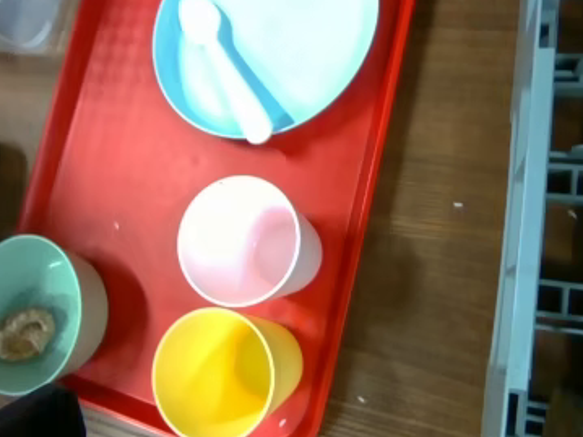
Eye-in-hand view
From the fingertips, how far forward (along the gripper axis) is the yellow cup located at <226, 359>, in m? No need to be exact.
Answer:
Around 0.22 metres
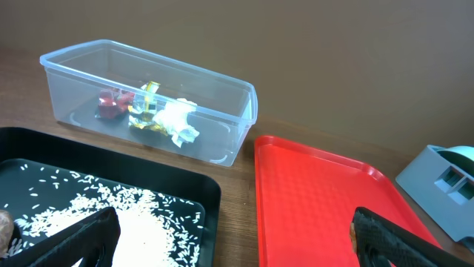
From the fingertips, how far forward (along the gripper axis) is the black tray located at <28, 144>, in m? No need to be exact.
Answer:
Around 0.18 metres
